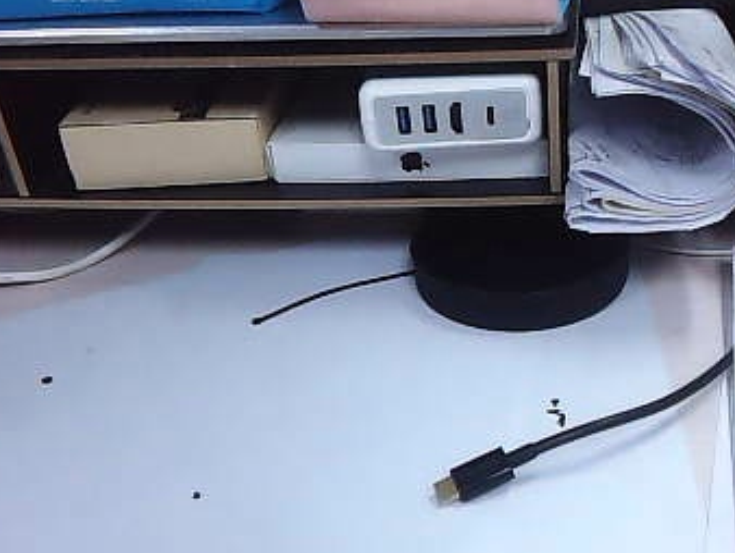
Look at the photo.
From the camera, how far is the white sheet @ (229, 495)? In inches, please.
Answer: About 13.7 in.
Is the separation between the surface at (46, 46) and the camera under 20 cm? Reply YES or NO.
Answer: NO.
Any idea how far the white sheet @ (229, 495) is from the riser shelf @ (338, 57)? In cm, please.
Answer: About 17.8 cm.
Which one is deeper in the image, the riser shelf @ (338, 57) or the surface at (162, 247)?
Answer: The surface at (162, 247).
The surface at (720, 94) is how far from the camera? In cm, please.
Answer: About 35.2 cm.
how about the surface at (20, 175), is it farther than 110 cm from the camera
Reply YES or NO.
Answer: NO.
